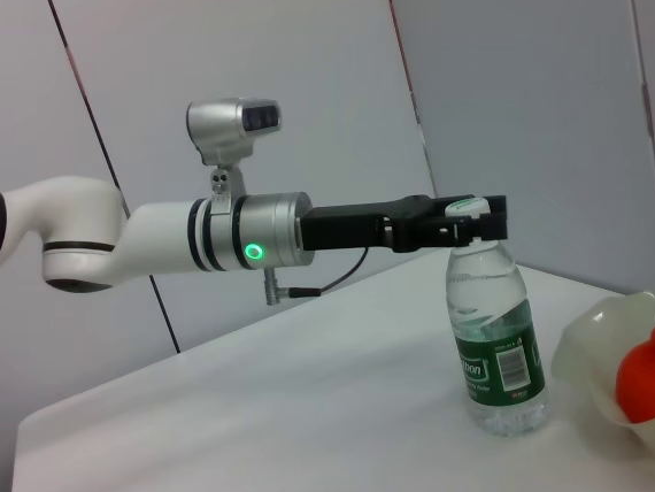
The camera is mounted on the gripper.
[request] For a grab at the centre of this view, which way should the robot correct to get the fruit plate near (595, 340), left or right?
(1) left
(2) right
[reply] 2
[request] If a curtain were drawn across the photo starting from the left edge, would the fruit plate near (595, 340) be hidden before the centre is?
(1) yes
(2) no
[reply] 2
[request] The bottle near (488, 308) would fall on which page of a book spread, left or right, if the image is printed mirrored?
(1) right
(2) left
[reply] 2
